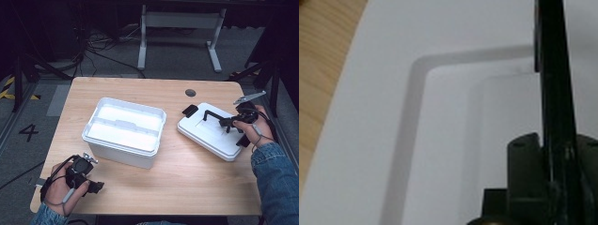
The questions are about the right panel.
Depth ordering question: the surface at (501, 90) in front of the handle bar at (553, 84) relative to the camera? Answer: no
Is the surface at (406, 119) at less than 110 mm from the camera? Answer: no
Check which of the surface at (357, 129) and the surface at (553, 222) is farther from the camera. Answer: surface at (357, 129)
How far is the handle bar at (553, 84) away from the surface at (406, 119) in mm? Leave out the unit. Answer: 107
